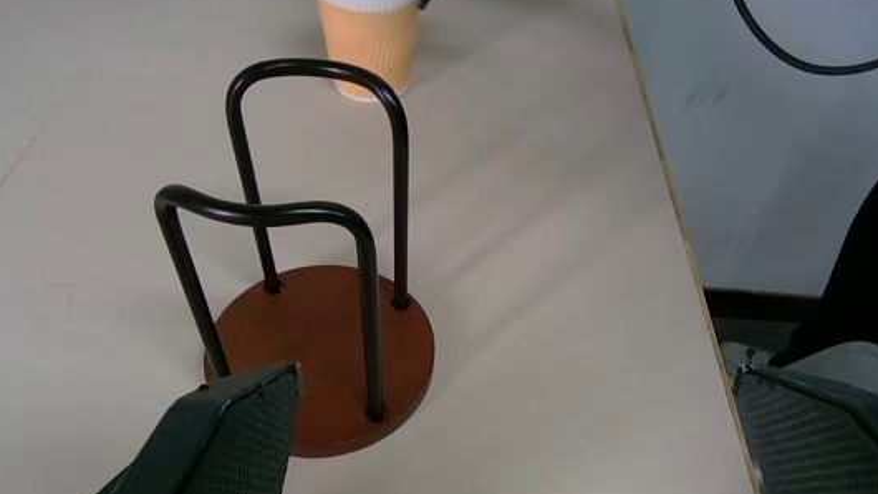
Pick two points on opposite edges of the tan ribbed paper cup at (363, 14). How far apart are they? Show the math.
Real size ≈ 6.1 cm
Opposite edges: (320, 14), (416, 14)
Size in pixels = 416 − 320 = 96 px
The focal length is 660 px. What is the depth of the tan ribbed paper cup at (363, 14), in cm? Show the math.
Depth = focal length × real size ÷ size in pixels = 660 × 6.1 ÷ 96 = 41.9 cm
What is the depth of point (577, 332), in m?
0.322
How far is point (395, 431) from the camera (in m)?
0.285
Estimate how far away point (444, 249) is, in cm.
35.0
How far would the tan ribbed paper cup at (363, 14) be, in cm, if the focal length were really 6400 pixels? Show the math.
Depth = focal length × real size ÷ size in pixels = 6400 × 6.1 ÷ 96 = 406.7 cm
